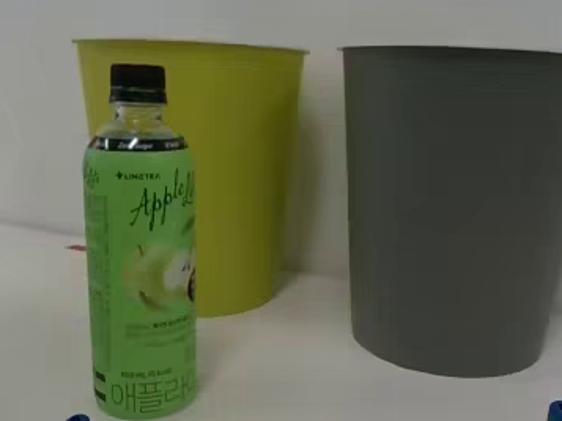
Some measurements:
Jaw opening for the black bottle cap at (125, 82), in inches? 0.8in
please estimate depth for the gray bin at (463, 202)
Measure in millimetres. 414mm
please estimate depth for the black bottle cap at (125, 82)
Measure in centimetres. 33.5cm
